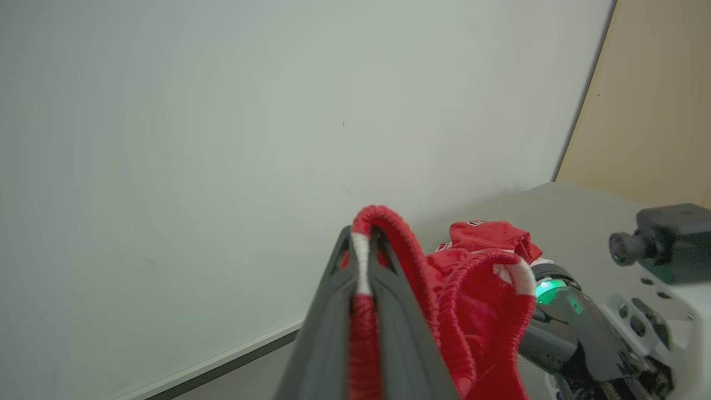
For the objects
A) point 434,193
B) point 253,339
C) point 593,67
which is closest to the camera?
point 253,339

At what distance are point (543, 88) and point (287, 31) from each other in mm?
1108

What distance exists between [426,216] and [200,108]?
2.430ft

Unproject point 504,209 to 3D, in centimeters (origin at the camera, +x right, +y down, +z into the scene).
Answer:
(45.9, -0.7, 82.4)

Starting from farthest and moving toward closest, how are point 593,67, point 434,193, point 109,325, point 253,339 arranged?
point 593,67 → point 434,193 → point 253,339 → point 109,325

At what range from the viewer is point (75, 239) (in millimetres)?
413

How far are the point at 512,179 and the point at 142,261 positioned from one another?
1.362m

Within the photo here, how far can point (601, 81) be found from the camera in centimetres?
124.6

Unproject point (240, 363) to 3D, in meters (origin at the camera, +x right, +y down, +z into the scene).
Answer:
(-0.304, 0.403, 0.709)

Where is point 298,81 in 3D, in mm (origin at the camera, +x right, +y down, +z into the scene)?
(-111, -256, 530)

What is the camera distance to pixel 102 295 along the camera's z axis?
46.4cm

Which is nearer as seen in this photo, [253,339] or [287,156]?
[287,156]

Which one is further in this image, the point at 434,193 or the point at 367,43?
the point at 434,193

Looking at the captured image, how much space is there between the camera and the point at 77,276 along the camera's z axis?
1.417ft

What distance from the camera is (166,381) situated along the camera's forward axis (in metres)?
0.599

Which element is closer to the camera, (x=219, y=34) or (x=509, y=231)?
(x=219, y=34)

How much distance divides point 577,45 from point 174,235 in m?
1.657

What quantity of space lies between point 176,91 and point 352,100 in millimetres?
344

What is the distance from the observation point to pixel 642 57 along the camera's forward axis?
3.579 feet

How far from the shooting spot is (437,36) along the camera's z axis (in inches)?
26.97

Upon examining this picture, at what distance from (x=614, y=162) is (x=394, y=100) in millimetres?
1305

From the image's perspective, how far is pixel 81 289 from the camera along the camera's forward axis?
441mm

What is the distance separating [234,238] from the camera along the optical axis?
575 mm
